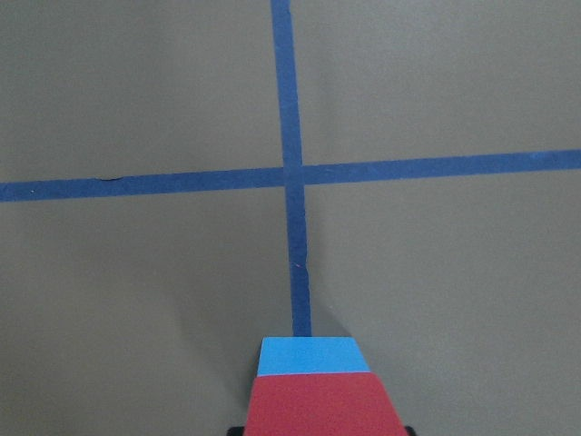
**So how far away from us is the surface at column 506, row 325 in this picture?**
223 mm

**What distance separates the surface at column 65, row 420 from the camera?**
229 mm

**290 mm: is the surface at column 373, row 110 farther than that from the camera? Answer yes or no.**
no

